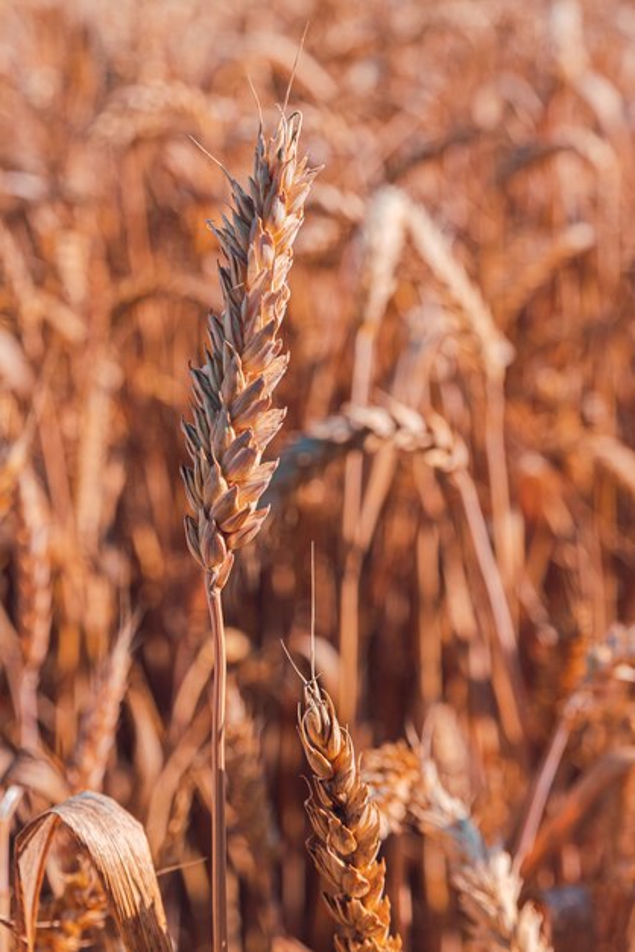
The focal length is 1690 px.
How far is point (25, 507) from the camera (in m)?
0.530
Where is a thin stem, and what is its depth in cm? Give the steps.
Position in the image: (497, 607)
Opposite edges: (464, 470), (524, 744)
Span in pixels = sqrt((524 - 464)^2 + (744 - 470)^2) = 280 px
True span: about 10.2 cm
Distance = focal length * true span / span in pixels = 1690 * 10.2 / 280 = 61.6 cm
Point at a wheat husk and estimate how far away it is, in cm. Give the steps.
Position in the image: (246, 356)
Opposite edges: (210, 584), (283, 119)
Span in pixels = sqrt((283 - 210)^2 + (584 - 119)^2) = 471 px
True span: about 8.6 cm
Distance = focal length * true span / span in pixels = 1690 * 8.6 / 471 = 30.9 cm
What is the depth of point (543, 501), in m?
0.796
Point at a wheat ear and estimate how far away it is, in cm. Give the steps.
Position in the image: (345, 832)
Opposite edges: (312, 683), (369, 951)
Span in pixels = sqrt((369 - 312)^2 + (951 - 683)^2) = 274 px
True span: about 5.2 cm
Distance = focal length * true span / span in pixels = 1690 * 5.2 / 274 = 32.1 cm
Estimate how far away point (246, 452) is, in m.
0.307
